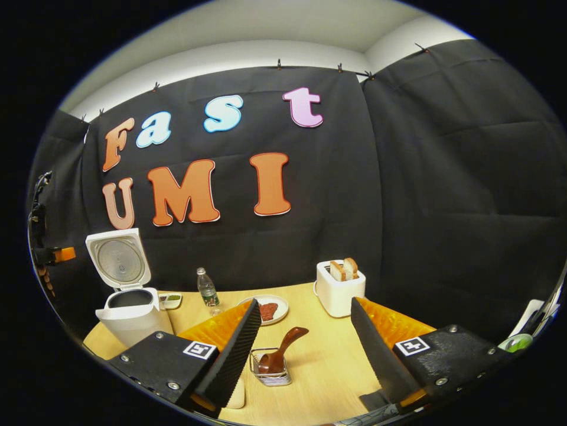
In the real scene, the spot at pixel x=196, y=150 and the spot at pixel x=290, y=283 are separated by 857 millimetres, point to point.
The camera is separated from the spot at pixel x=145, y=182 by 763 millimetres.
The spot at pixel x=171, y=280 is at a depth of 831 millimetres.
